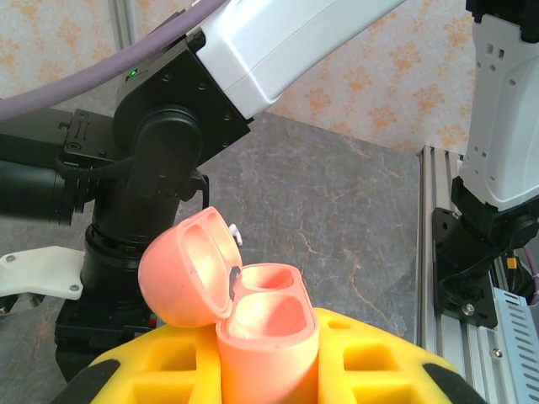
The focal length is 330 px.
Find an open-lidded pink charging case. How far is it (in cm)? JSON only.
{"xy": [266, 328], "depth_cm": 6.9}
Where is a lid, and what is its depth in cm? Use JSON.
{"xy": [186, 273], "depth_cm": 5.7}
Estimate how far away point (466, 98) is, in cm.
62.1
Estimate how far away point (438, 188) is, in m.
0.587
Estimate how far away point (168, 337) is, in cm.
6.9
